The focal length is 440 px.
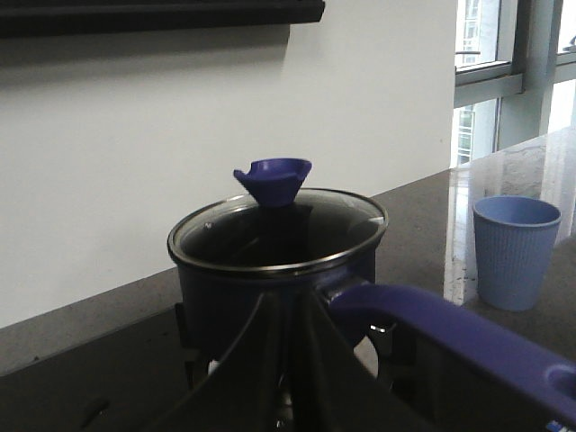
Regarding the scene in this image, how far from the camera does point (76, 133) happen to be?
0.48 metres

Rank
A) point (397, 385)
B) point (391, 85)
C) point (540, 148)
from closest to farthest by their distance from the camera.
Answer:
1. point (397, 385)
2. point (391, 85)
3. point (540, 148)

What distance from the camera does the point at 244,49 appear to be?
577 mm

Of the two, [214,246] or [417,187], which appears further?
[417,187]

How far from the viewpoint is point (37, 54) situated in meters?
0.44

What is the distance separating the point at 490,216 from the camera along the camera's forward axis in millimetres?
484

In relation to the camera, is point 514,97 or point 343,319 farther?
point 514,97

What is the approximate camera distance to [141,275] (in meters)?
0.57

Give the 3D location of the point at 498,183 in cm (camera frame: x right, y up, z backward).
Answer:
(38.5, 2.7, -82.0)

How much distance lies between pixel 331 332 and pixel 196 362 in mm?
369

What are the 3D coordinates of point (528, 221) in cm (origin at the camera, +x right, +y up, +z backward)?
(25.9, -2.6, -48.3)

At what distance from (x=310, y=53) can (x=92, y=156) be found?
0.33 meters

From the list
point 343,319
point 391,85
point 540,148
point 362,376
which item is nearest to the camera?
point 362,376

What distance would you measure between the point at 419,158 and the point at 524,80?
1041mm

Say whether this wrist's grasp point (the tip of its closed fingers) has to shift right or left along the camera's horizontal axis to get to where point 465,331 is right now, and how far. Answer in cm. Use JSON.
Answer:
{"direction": "right", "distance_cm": 8.2}

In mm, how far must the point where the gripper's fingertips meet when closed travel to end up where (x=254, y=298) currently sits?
164

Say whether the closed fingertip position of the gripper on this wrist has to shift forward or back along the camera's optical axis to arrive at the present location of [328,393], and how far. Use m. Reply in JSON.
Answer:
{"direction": "back", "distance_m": 0.047}

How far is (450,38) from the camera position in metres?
0.81

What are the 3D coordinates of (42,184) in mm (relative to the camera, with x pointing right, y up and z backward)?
(-258, 15, -471)

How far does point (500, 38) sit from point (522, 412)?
1.58 meters

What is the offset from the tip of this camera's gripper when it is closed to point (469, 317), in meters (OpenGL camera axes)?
(0.087, -0.024, -0.097)

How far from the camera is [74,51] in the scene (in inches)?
18.08

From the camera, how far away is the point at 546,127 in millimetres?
1639

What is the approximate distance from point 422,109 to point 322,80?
0.25m

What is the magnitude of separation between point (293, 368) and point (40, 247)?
1.551 feet

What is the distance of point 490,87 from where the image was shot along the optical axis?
1559 mm

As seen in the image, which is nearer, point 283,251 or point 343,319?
point 343,319
